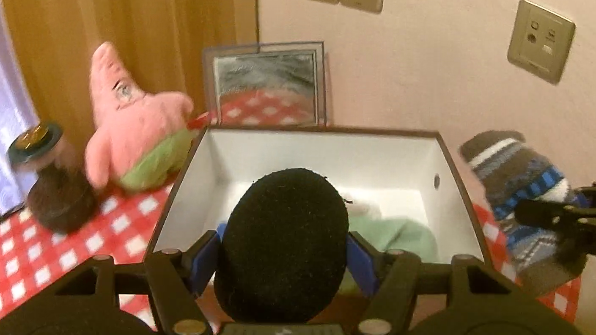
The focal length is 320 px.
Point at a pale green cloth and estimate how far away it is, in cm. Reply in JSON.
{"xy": [402, 235], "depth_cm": 33.9}
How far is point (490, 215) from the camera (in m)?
0.43
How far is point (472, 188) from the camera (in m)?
0.46
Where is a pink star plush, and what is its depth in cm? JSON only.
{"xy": [131, 121], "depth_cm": 43.6}
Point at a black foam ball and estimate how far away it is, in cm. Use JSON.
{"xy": [285, 231], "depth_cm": 13.8}
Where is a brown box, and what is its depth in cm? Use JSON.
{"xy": [190, 168], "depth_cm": 38.8}
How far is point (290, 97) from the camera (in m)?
0.57
